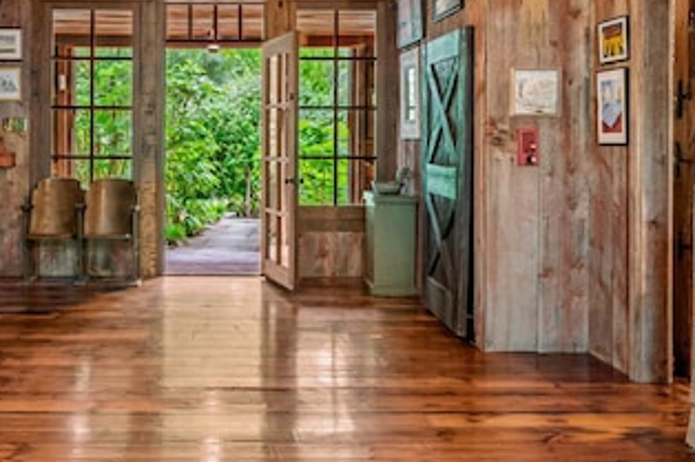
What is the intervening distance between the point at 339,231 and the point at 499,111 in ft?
8.70

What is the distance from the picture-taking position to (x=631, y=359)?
15.6 ft

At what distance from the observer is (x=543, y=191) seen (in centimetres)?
517

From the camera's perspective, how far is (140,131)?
7.08 metres

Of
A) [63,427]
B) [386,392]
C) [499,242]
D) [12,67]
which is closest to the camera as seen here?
[63,427]

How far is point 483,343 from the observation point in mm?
5202

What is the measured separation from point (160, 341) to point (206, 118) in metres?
6.98

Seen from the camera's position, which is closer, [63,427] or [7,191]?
[63,427]

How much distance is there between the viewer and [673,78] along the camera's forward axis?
4669 millimetres

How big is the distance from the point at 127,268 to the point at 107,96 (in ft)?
4.90

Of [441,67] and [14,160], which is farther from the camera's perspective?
[14,160]

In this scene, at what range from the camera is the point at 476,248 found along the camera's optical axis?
17.4 feet

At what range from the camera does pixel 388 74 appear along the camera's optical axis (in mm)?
7404

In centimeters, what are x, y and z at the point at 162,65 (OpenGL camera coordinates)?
(-157, 141, -706)

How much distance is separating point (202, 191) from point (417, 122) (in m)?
5.20

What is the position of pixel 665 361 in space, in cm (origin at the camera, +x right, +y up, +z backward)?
(158, -64, -474)

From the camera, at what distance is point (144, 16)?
7.02 metres

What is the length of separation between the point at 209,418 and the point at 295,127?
3.25 m

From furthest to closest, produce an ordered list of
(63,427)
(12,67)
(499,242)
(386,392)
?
(12,67) → (499,242) → (386,392) → (63,427)

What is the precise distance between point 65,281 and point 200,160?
4752 mm

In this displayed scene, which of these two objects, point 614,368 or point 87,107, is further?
point 87,107

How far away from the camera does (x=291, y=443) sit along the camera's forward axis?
353cm

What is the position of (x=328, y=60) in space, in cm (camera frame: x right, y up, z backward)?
(-16, 150, -746)
